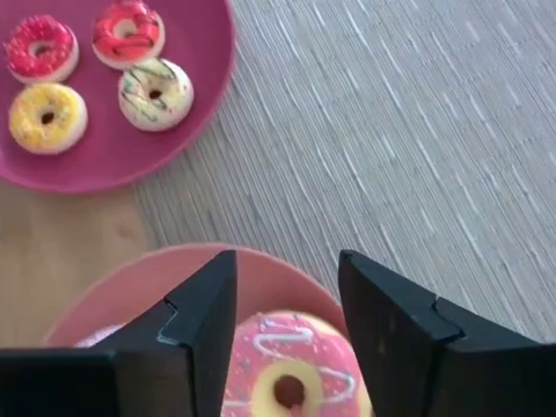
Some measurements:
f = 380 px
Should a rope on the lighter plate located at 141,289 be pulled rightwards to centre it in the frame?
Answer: yes
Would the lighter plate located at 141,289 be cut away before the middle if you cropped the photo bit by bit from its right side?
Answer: no
